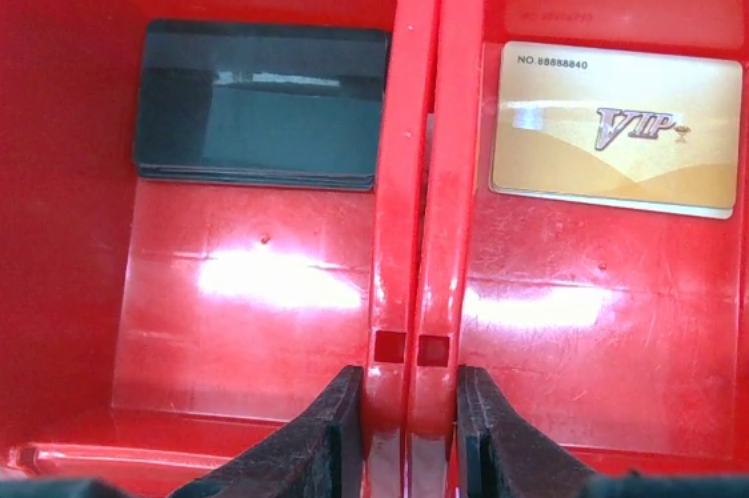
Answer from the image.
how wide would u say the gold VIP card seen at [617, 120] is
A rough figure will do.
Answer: The breadth of the gold VIP card seen at [617, 120] is about 6 cm.
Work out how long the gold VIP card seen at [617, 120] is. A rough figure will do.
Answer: At its longest, the gold VIP card seen at [617, 120] measures roughly 9 cm.
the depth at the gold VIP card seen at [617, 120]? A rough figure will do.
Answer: The estimated depth of the gold VIP card seen at [617, 120] from the camera is 21 cm.
